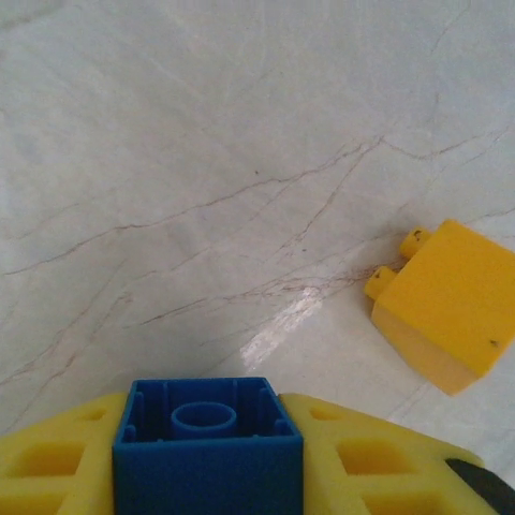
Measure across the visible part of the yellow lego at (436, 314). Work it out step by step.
Real size: about 3.9 cm
Edge pixels: (403, 358), (494, 242)
Size in pixels = sqrt((494 - 403)^2 + (358 - 242)^2) = 147 px
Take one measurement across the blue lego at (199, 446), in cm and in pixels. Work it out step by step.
Real size: about 3.1 cm
Edge pixels: (113, 446), (303, 446)
Size in pixels = 303 - 113 = 190 px
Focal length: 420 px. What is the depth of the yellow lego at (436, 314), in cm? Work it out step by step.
Depth = focal length * real size / size in pixels = 420 * 3.9 / 147 = 11.1 cm
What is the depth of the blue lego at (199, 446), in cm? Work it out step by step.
Depth = focal length * real size / size in pixels = 420 * 3.1 / 190 = 6.9 cm
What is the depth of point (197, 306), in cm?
10.8
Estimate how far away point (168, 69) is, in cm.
10.3
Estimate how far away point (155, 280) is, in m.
0.104
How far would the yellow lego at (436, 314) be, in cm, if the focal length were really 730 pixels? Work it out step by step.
Depth = focal length * real size / size in pixels = 730 * 3.9 / 147 = 19.4 cm
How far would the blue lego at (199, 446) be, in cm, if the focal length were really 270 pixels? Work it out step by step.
Depth = focal length * real size / size in pixels = 270 * 3.1 / 190 = 4.4 cm
